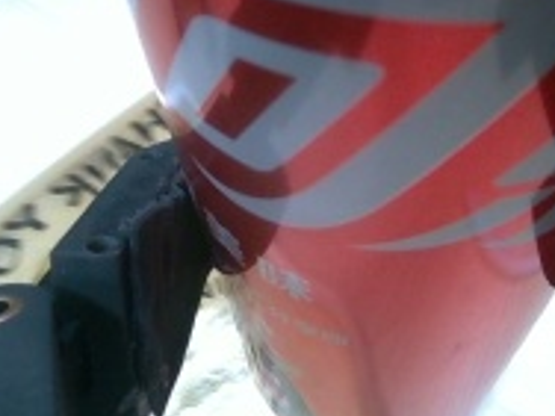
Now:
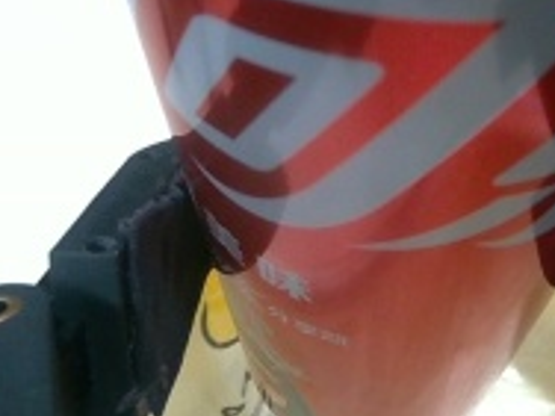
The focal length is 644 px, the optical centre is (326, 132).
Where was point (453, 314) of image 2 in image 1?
moved
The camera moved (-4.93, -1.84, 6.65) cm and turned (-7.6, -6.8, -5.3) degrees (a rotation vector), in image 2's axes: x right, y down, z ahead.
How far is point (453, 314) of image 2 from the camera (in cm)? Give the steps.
In image 1: it moved, so can't triangulate
Depth by eye ≈ 7.3 cm
